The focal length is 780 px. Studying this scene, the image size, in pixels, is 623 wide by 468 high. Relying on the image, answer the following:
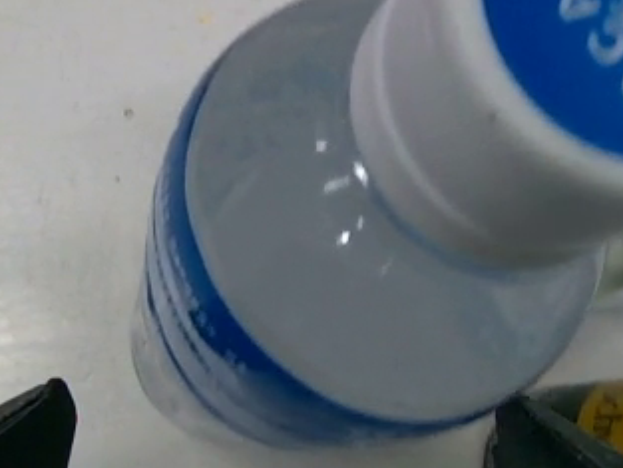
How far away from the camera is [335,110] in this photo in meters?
0.086

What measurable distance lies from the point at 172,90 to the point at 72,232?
59 mm

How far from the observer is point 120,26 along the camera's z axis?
0.268 m

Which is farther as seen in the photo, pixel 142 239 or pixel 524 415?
pixel 142 239

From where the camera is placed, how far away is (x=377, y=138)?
72mm

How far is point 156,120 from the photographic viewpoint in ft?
0.862

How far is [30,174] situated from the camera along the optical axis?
9.78 inches

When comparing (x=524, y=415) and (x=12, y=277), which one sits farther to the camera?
(x=12, y=277)

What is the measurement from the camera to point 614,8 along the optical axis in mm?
59

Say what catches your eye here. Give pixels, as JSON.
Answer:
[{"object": "blue-capped water bottle", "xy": [335, 251]}]

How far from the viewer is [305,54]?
0.093 metres

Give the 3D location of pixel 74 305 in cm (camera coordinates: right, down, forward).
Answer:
(-7.4, 2.2, 24.1)

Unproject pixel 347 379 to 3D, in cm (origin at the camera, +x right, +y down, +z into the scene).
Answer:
(0.4, 1.7, 8.8)

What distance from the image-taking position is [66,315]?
240 mm

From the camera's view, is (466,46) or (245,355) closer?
(466,46)

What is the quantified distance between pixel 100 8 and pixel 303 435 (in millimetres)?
202

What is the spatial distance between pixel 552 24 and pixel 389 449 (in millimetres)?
214
